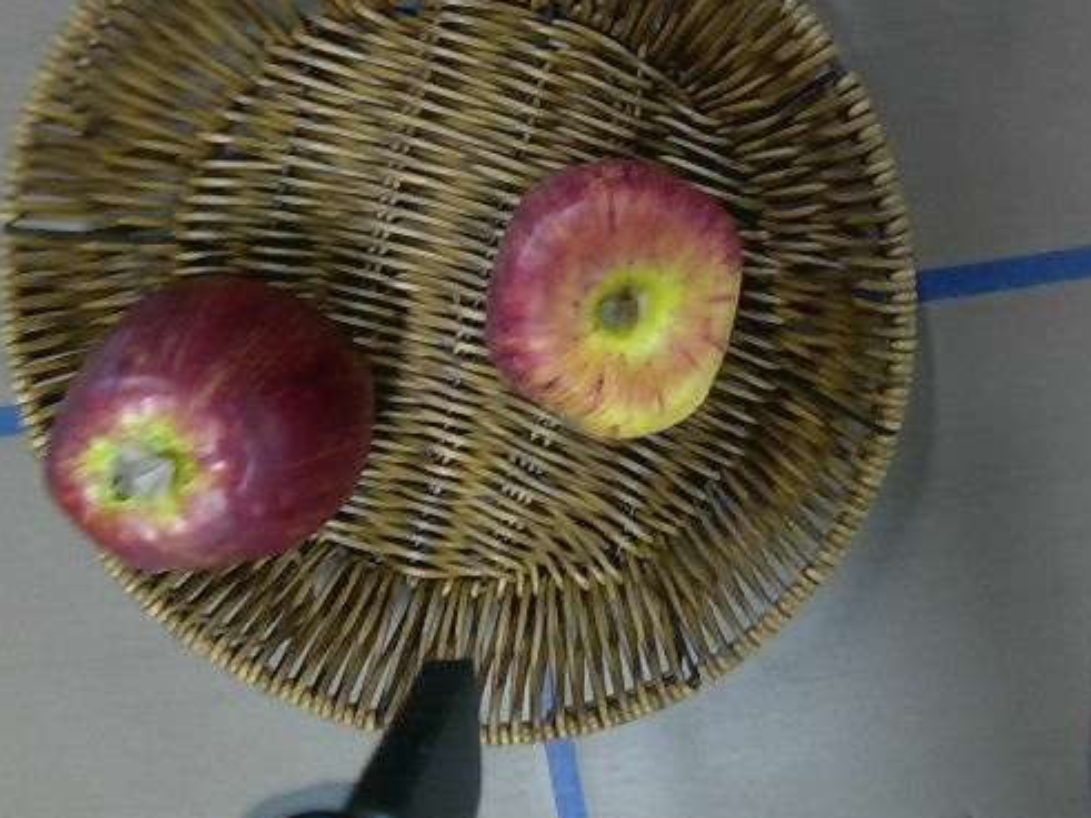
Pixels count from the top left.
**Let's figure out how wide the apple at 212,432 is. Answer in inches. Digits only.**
2.9

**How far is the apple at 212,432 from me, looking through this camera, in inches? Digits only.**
10.4

